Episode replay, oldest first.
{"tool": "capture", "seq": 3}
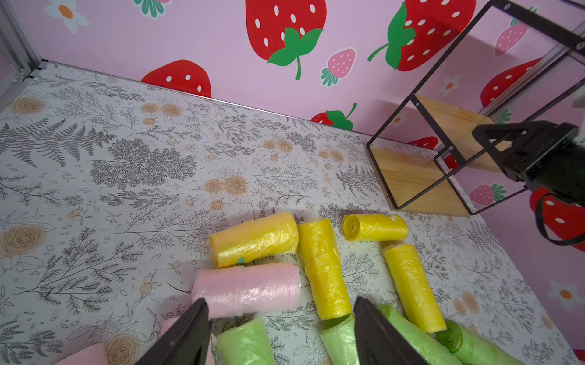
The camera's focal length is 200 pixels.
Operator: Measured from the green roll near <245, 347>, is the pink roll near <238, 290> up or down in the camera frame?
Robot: Up
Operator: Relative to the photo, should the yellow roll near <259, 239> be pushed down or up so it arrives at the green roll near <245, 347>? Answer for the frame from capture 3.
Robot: Down
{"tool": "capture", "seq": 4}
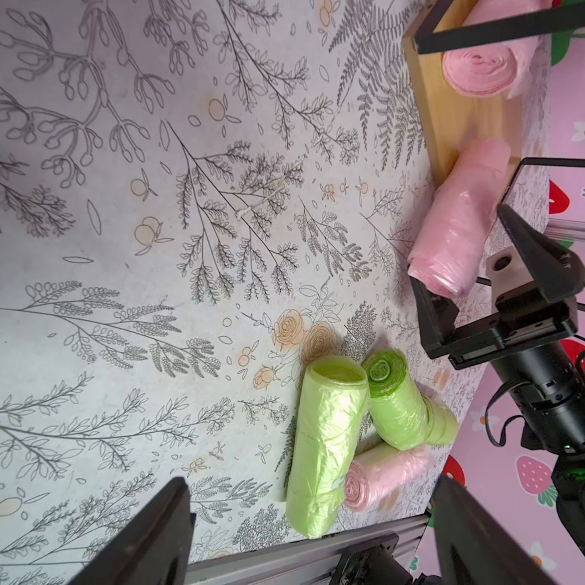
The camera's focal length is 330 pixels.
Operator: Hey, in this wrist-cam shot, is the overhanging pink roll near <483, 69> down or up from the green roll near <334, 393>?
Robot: Up
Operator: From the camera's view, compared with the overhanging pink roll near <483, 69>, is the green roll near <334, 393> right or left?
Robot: Left
